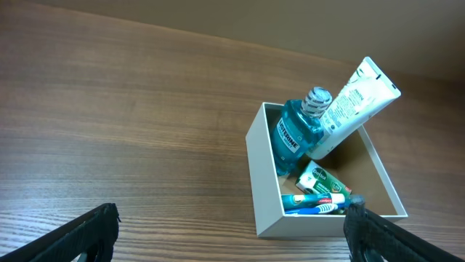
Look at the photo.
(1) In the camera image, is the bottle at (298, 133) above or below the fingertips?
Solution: above
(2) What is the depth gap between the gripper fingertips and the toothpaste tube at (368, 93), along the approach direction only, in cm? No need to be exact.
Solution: 25 centimetres
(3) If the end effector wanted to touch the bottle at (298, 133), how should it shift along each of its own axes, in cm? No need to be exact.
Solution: right: 10 centimetres / down: 8 centimetres / forward: 24 centimetres
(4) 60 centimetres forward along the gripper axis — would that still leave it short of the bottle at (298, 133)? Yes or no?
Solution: no
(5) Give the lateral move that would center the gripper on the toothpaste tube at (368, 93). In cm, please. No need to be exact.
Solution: right: 19 centimetres
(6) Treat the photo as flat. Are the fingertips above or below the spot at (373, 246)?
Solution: above
